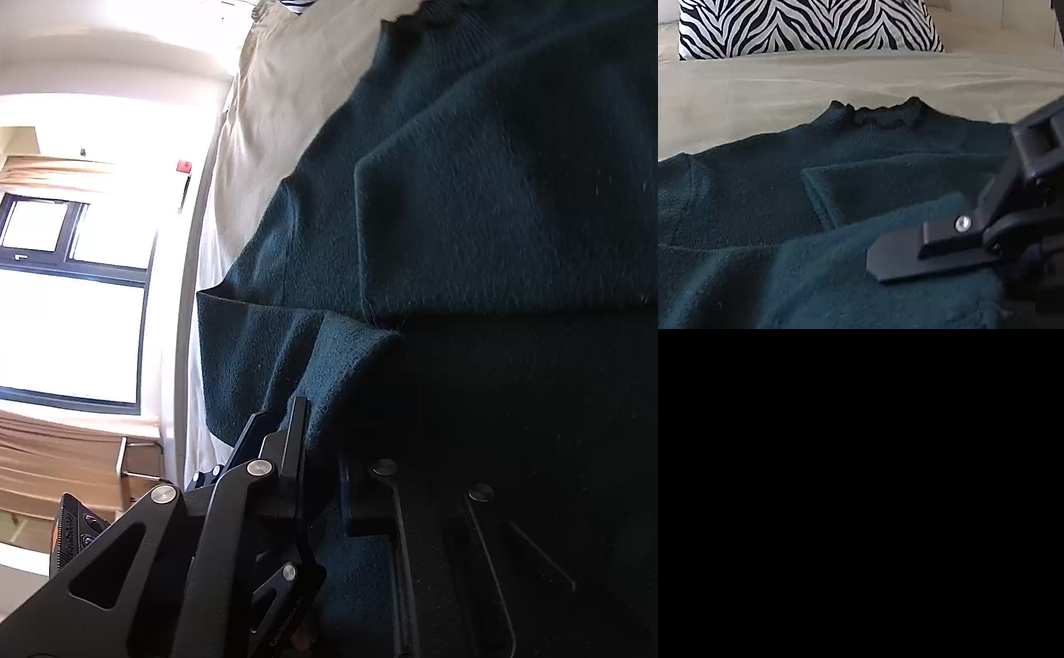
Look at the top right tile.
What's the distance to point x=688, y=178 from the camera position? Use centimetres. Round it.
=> Roughly 23 cm from the viewpoint.
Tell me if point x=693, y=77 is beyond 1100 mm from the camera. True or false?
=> false
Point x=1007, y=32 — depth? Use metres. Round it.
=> Roughly 1.29 m from the viewpoint.
